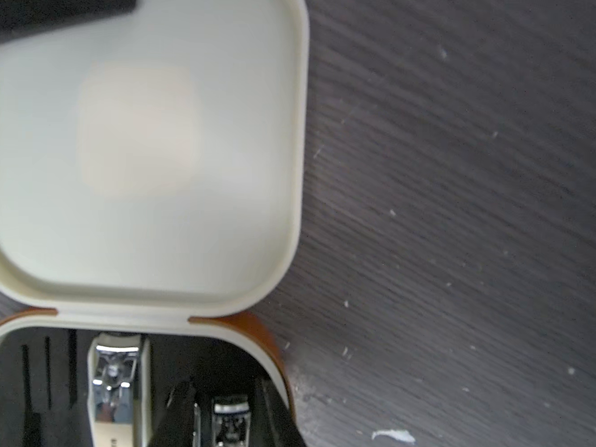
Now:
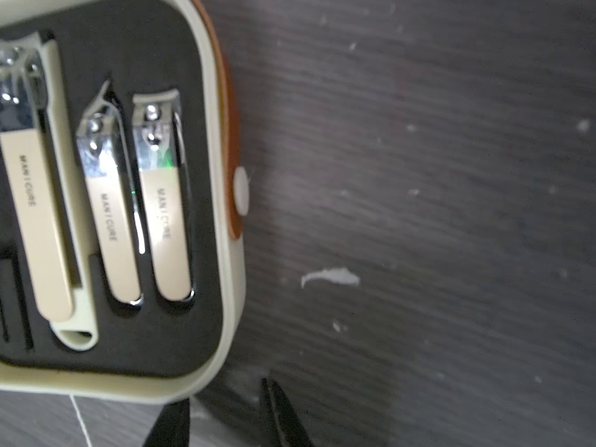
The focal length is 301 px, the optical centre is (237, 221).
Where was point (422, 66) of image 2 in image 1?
[489, 312]
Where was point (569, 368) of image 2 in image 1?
out of view
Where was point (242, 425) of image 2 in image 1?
out of view
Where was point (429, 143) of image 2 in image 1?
[482, 361]
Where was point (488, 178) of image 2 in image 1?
[512, 391]
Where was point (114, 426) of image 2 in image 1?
out of view
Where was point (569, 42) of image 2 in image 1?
[574, 322]
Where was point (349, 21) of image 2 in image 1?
[450, 269]
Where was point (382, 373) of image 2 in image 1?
out of view
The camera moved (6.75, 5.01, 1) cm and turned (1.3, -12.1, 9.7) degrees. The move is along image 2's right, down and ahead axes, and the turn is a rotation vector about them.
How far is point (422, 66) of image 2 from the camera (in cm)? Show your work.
Match in image 1: (489, 312)
Lens distortion: small, but non-square pixels can throw off triangulation
Depth by eye ≈ 7.4 cm
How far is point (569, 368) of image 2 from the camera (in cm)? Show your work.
Match in image 1: out of view, so can't triangulate
Depth by eye ≈ 7.5 cm
